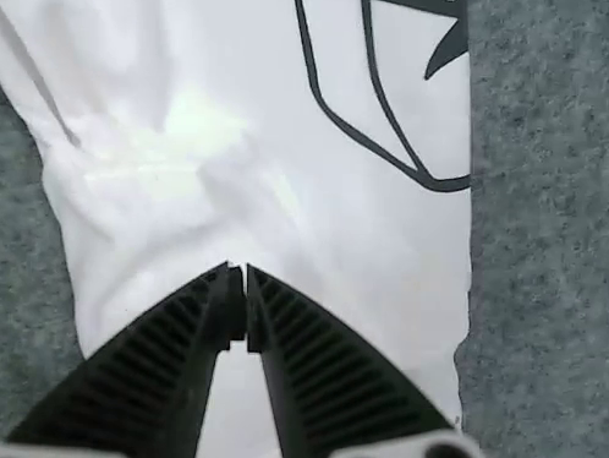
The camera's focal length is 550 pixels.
how far the spot at (343, 447) from the spot at (149, 176)
Measure in inches.
Answer: Just about 4.5 inches.
Distance of the spot at (56, 356) from the lens? Measure in inches.
Answer: Estimated at 7.4 inches.
i need the depth for the spot at (149, 176)
Measure in inches.
Answer: 6.7 inches.
What's the camera's distance to the spot at (343, 447)? Measure in inches.
Answer: Approximately 3.3 inches.
